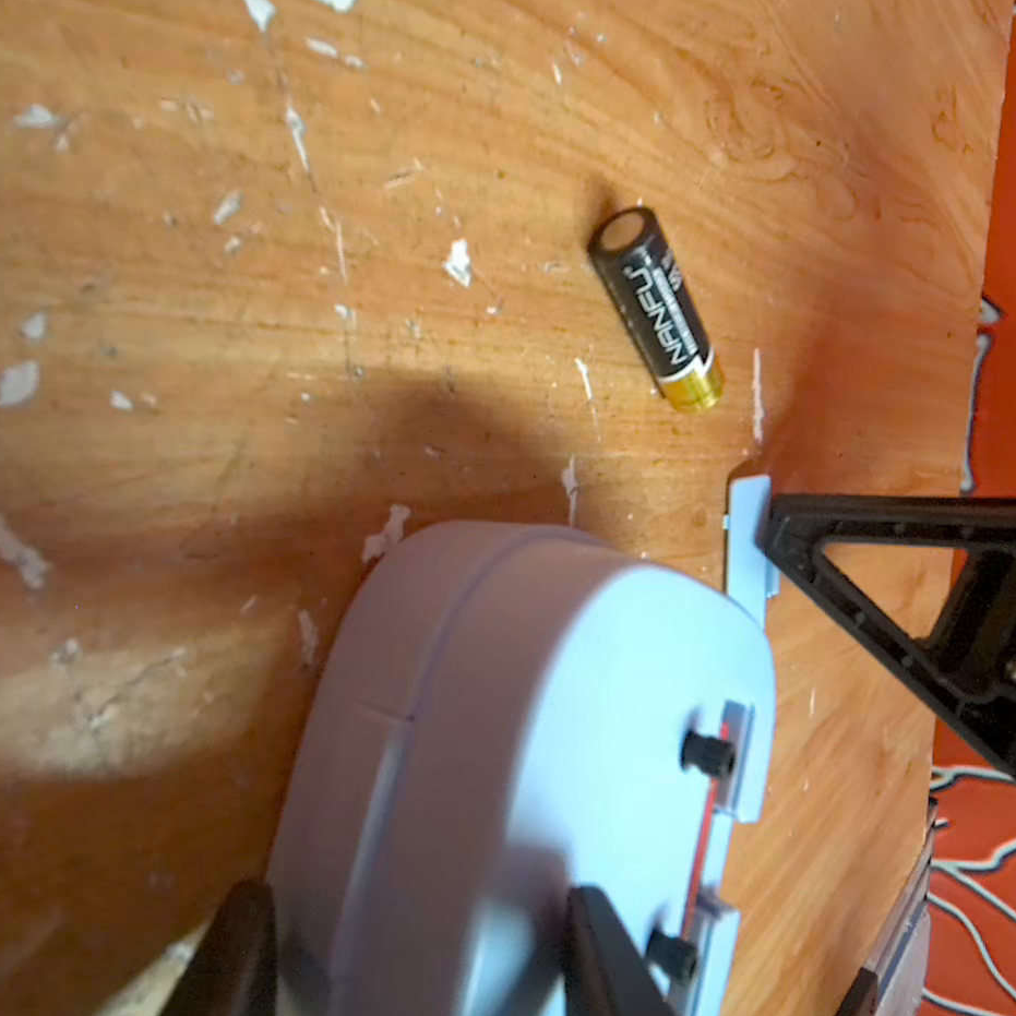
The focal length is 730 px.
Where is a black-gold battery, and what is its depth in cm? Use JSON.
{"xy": [655, 325], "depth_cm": 15.7}
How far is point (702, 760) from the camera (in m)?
0.117
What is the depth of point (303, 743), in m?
0.104
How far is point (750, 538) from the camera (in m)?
0.228
